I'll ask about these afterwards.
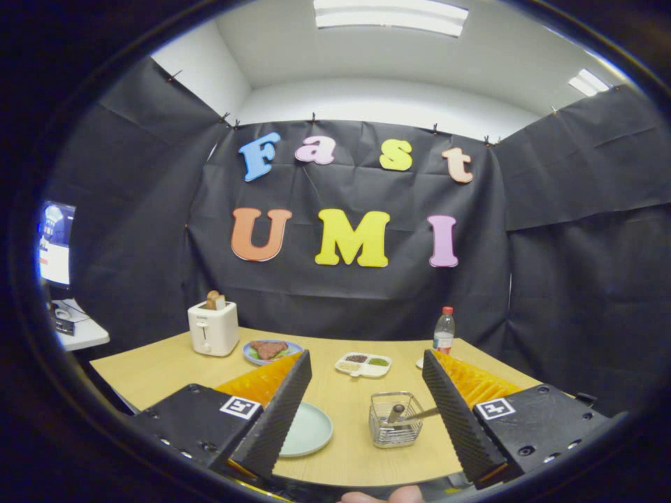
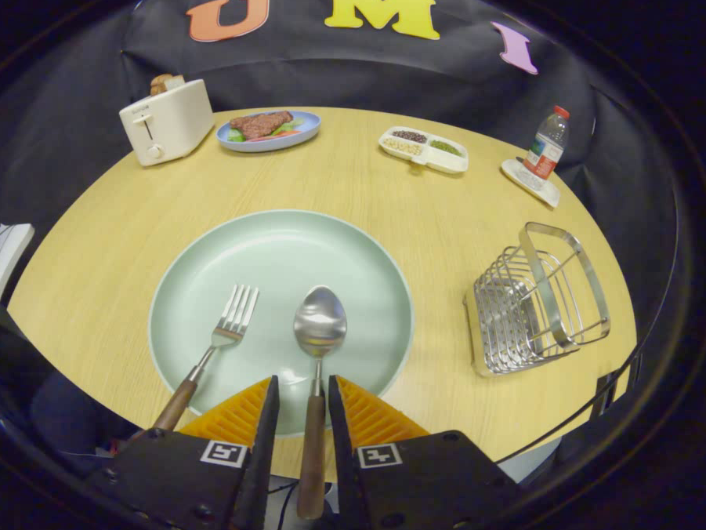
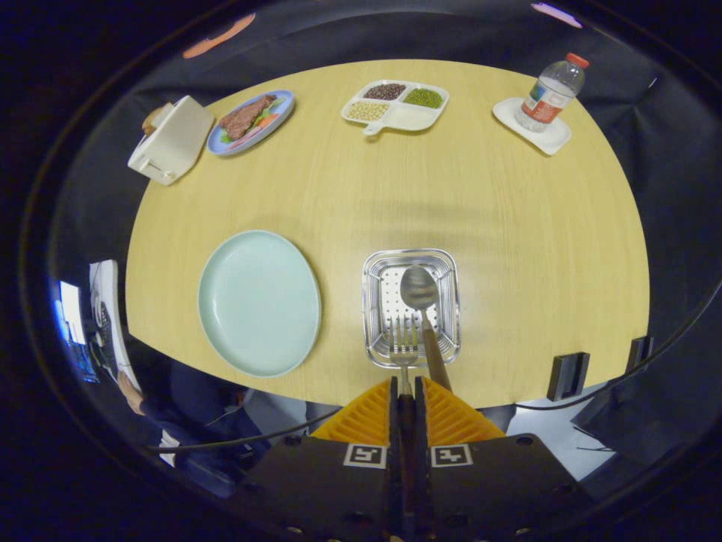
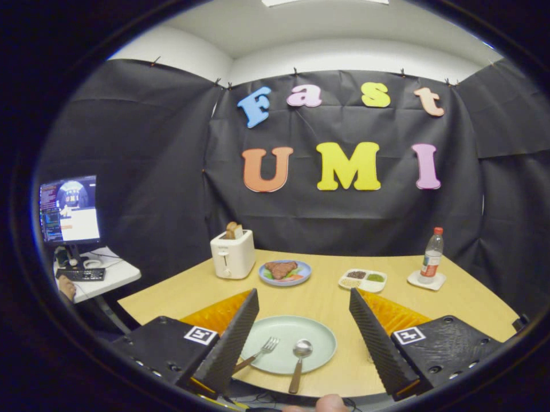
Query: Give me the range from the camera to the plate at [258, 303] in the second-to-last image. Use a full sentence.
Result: The distance from the camera to the plate at [258, 303] in the second-to-last image is 308 mm.
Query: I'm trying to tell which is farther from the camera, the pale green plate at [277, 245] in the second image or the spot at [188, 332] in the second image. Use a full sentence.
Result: Between the pale green plate at [277, 245] in the second image and the spot at [188, 332] in the second image, the more distant from the lens is the pale green plate at [277, 245] in the second image.
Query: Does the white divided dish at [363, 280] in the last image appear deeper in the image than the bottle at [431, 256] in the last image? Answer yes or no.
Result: yes
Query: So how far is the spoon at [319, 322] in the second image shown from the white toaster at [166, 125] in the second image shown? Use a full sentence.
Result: The direct distance between the spoon at [319, 322] in the second image shown and the white toaster at [166, 125] in the second image shown works out to 423 mm.
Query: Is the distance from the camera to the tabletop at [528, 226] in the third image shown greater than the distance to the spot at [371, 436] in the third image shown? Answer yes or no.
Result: yes
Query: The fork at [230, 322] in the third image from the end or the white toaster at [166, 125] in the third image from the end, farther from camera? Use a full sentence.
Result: Checking the fork at [230, 322] in the third image from the end against the white toaster at [166, 125] in the third image from the end, the farther from the camera turns out to be the white toaster.
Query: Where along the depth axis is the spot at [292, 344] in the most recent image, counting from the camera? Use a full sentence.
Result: The z-distance from the camera to the spot at [292, 344] in the most recent image is 276 mm.
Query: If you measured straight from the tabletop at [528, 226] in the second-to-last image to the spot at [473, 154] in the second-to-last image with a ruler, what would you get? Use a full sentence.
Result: The 3D distance between the tabletop at [528, 226] in the second-to-last image and the spot at [473, 154] in the second-to-last image comes to 143 mm.
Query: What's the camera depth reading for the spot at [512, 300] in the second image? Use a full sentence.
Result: The distance between the lens and the spot at [512, 300] in the second image is 212 mm.
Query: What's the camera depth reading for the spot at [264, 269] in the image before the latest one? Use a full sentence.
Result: By my estimate, the spot at [264, 269] in the image before the latest one is 309 mm from the camera.
